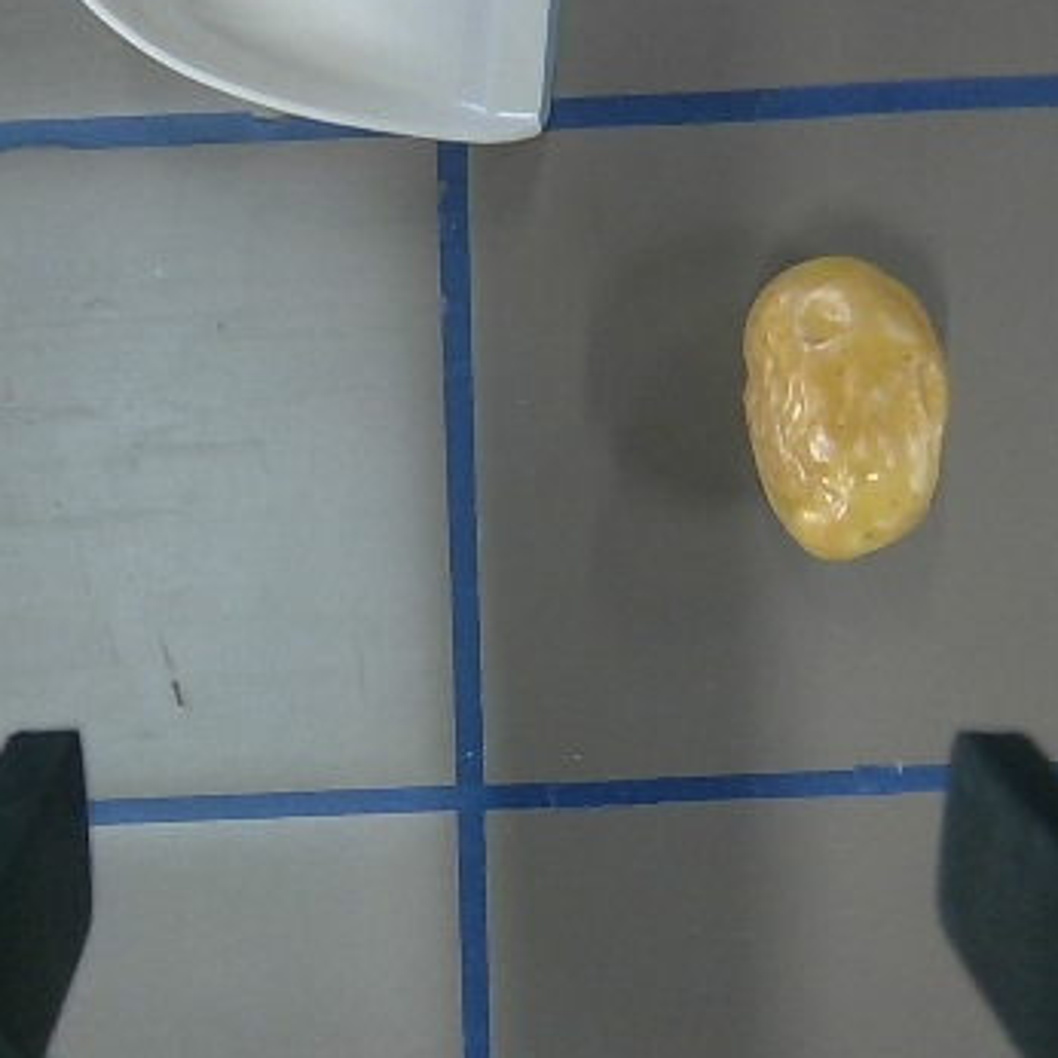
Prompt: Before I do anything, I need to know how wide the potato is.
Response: Maybe 6.1 centimetres.

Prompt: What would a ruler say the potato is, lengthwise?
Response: around 9.3 centimetres

